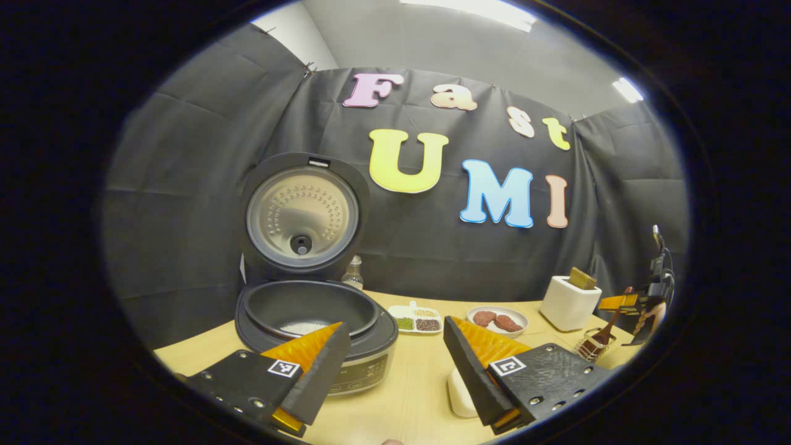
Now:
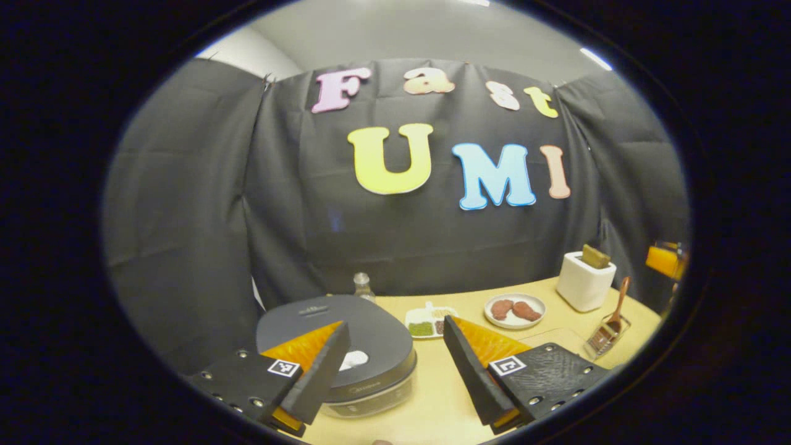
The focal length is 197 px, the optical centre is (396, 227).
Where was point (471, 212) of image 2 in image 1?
[470, 224]
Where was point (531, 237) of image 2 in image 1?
[522, 257]
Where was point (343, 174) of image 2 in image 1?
[357, 166]
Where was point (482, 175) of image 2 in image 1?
[486, 191]
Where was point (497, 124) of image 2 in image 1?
[510, 147]
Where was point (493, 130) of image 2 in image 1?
[504, 152]
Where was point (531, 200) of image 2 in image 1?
[528, 224]
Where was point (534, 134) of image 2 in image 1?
[543, 162]
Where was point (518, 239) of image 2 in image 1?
[509, 257]
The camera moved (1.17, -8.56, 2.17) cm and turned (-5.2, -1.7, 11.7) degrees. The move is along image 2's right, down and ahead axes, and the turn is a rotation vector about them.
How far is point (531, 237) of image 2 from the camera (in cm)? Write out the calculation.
In image 1: (522, 257)
Lens distortion: too large to triangulate
Estimated depth: about 76.3 cm
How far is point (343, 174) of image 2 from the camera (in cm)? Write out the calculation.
In image 1: (357, 166)
Lens distortion: too large to triangulate
Estimated depth: about 75.5 cm
